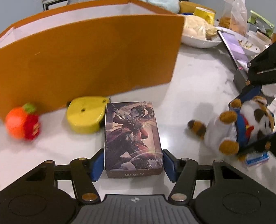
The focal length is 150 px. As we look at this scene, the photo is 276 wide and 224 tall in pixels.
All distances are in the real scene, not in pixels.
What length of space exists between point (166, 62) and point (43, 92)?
0.17m

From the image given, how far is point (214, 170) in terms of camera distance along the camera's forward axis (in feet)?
0.26

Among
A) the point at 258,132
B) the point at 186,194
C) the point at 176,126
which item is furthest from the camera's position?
the point at 176,126

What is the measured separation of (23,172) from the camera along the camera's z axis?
0.418ft

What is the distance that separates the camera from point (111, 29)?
0.460 ft

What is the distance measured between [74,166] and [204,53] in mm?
368

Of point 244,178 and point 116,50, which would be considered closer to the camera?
point 244,178

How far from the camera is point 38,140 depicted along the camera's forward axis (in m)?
0.16

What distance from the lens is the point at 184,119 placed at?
192 mm

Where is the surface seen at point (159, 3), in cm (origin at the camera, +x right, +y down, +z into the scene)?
(9.8, -47.6, 53.8)

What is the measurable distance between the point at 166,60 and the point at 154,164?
0.466ft

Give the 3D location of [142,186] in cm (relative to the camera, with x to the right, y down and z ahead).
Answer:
(0.4, 7.1, 13.5)

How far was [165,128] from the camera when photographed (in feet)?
0.59

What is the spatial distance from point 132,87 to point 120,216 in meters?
0.18

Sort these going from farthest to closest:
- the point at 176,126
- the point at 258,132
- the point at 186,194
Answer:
the point at 176,126
the point at 258,132
the point at 186,194

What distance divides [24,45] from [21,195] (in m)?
0.14

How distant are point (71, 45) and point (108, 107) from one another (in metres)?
0.08

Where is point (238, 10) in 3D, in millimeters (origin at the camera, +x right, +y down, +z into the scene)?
(360, -364, 361)

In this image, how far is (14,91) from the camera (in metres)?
0.14

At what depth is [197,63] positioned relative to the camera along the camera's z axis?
29.4cm

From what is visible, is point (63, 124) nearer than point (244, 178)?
No

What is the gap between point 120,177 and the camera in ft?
0.41
